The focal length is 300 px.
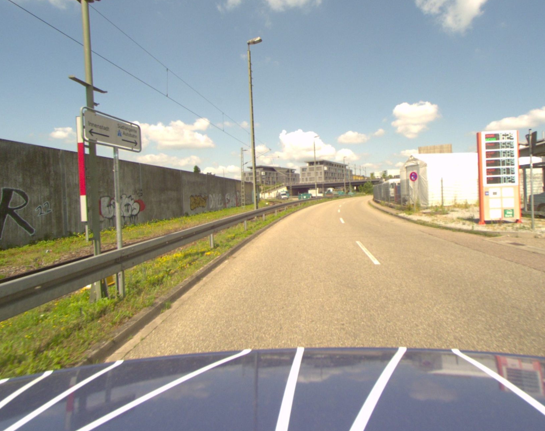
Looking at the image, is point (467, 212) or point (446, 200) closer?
point (467, 212)

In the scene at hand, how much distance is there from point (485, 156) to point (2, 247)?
18079 millimetres

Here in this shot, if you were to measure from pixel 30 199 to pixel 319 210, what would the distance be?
2022cm

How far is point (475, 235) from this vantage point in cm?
996

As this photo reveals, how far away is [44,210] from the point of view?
44.7 feet

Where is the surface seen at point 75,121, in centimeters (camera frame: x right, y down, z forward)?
(-239, -116, 389)

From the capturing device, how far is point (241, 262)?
7.65m

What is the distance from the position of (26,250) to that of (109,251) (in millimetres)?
3380

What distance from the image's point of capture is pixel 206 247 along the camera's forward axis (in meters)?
10.0

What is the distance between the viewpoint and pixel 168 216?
78.3 feet

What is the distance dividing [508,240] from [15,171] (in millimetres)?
17643

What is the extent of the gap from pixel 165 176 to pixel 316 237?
52.5ft

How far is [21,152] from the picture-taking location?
1255cm

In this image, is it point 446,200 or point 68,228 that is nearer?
point 68,228

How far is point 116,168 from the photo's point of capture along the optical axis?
59.1 ft

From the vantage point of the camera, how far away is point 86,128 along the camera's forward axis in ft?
13.3

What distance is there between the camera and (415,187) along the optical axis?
21213 millimetres

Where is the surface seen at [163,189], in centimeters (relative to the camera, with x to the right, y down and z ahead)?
(-789, -202, 2313)

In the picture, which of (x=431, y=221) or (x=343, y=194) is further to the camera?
(x=343, y=194)

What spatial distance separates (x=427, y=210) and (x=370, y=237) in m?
10.4

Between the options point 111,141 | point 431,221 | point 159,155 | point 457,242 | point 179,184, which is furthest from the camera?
point 179,184

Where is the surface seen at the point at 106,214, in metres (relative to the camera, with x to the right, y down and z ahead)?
(-8.77, -0.13, 17.22)

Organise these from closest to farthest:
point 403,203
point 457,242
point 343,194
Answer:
point 457,242, point 403,203, point 343,194
